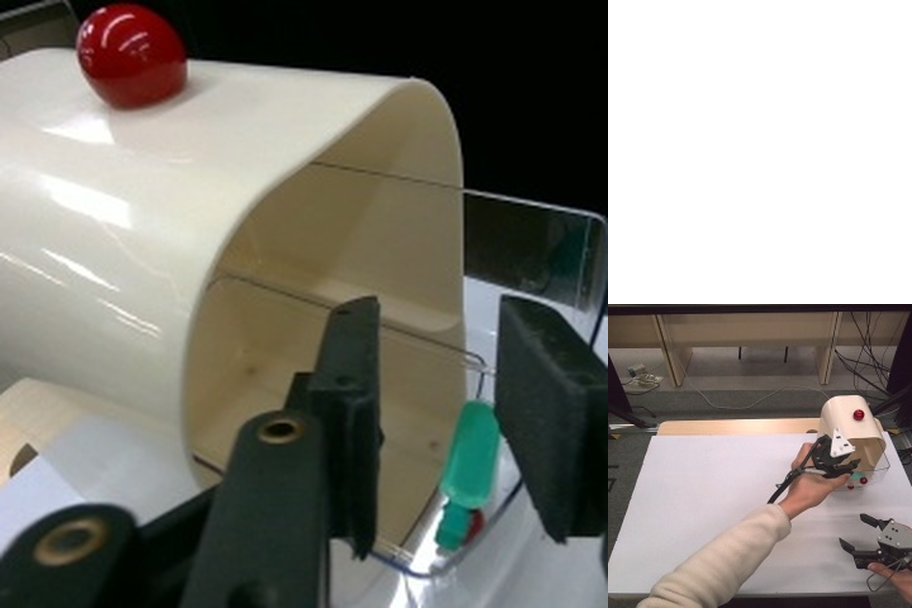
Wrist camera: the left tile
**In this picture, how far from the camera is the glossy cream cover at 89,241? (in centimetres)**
13 centimetres.

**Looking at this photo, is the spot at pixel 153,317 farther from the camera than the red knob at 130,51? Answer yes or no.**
No.

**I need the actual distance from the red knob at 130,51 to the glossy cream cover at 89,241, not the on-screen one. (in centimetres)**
5 centimetres.

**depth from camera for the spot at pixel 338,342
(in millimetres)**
90 millimetres.

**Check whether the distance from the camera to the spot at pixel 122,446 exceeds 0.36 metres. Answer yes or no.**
No.

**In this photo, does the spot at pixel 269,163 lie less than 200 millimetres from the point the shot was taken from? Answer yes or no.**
Yes.

